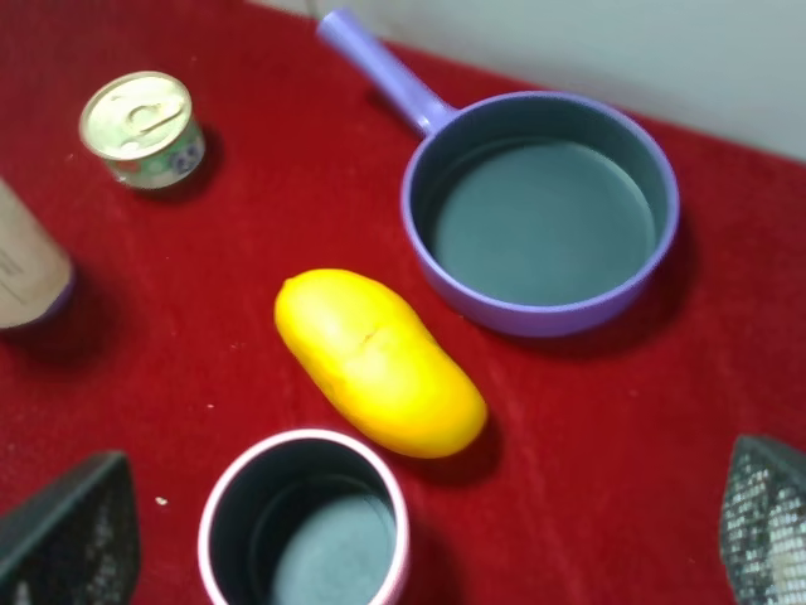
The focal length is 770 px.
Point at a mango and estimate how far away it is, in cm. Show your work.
Location: (357, 337)
Edges: (303, 272), (451, 454)
Span in the image = √((451 − 303)² + (454 − 272)²) = 235 px
Actual span ≈ 11.6 cm
Depth = focal length × actual span / span in the image = 770 × 11.6 / 235 = 38.0 cm
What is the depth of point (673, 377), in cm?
39.7
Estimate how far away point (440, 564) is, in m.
0.361
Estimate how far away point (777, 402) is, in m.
0.387
